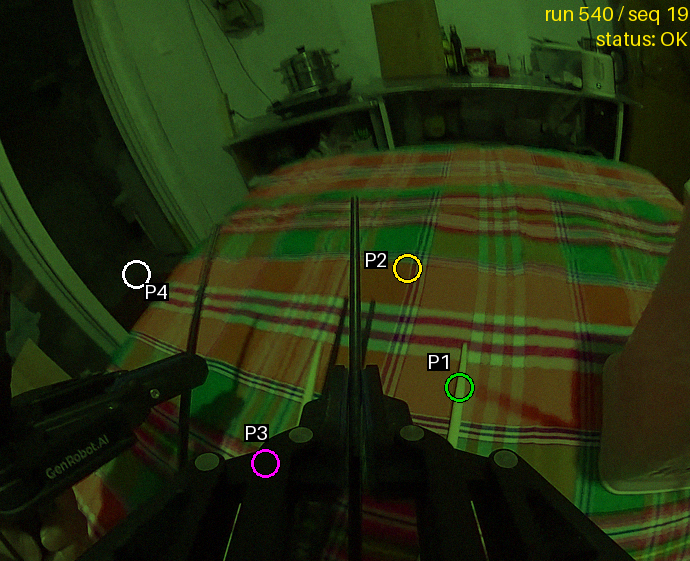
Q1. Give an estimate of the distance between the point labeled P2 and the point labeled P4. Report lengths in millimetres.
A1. 2450

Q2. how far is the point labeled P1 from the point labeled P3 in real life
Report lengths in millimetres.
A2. 144

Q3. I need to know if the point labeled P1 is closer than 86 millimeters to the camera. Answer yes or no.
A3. no

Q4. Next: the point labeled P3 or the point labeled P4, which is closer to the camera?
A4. point labeled P3

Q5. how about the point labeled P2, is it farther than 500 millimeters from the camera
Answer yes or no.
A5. no

